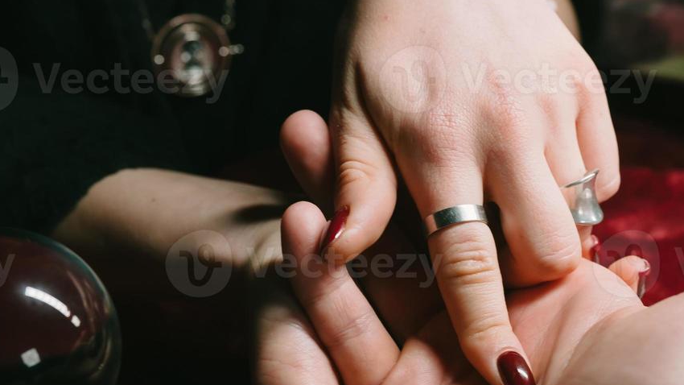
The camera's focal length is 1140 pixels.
Query: Please report the distance between the lens and the round pendant. Answer in centimeters. Digits only.
Result: 50.5
Query: Please report the distance between the lens and pixel (467, 97). Answer in centimeters. Digits only.
Result: 36.9
Query: Please report the distance between the lens and pixel (241, 200). Answer in centimeters. Digits only.
Result: 42.6
Query: Please report the distance between the lens and pixel (190, 263). Answer in centimeters. Digits only.
Result: 42.1
Query: Please report the distance between the lens and pixel (612, 57). Answer in centimeters. Digits only.
Result: 60.6
Query: How far is it from the round pendant seen at (193, 53) over to pixel (612, 57) (centimeters)? Digits only.
Result: 22.3
